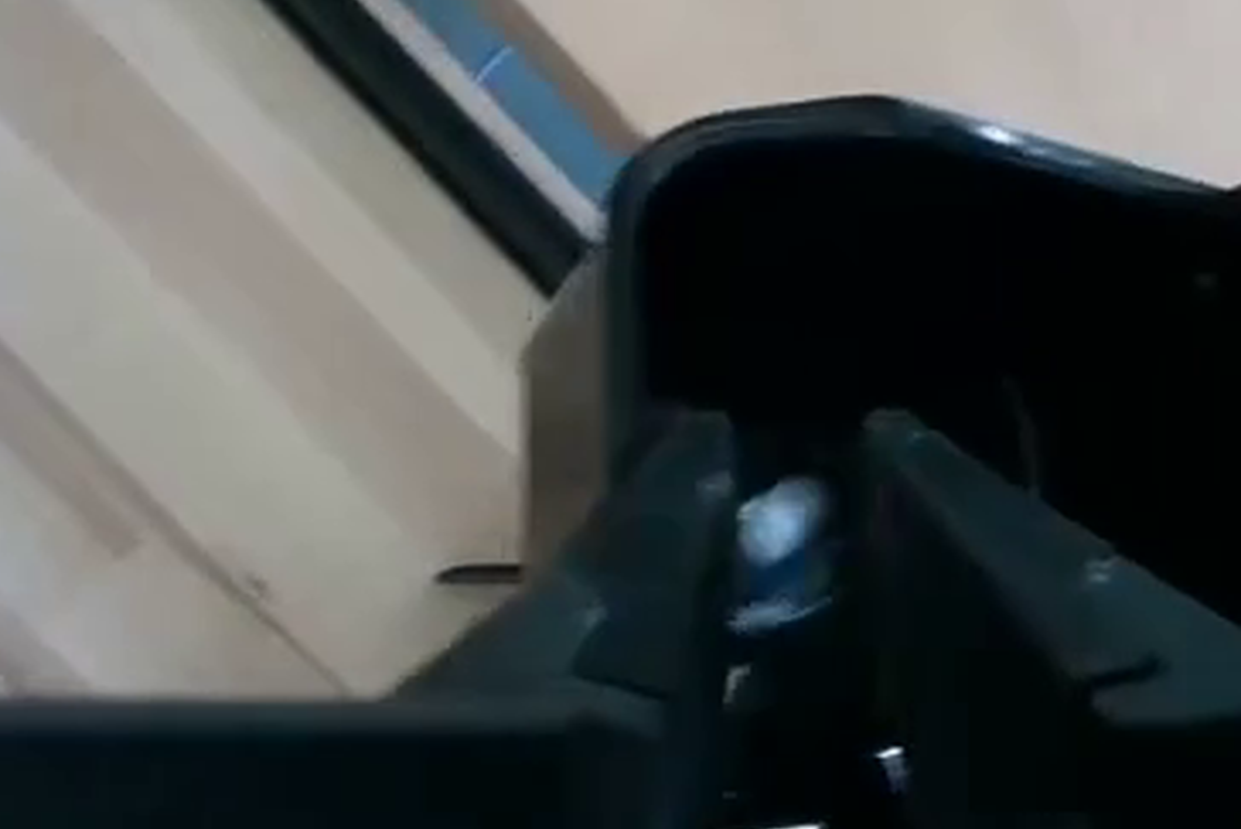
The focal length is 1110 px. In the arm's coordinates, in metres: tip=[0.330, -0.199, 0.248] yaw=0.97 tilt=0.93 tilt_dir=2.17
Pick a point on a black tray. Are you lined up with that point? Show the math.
Black tray: pixel (969, 315)
Where the gripper would land if it went straight down: (330, 715)
Error right in the image ≈ 0.046 m
Error up in the image ≈ 0.035 m
Image right, in the arm's axes = (cos(yaw), sin(yaw)) = (cos(0.97), sin(0.97)) = (0.565, 0.825)
Image up, in the arm's axes = (-sin(yaw), cos(yaw)) = (-0.825, 0.565)
Move = error right · image right + error up · image up = 0.046 · (0.565, 0.825) + 0.035 · (-0.825, 0.565) = (-0.003, 0.058) m
Goal = tip + move = (0.330, -0.199) + (-0.003, 0.058) = (0.327, -0.141) m
Length of the move = √((-0.003)² + 0.058²) = 0.058 m
Lined up (within 0.02 m)? 0.058 ≥ 0.02, so no
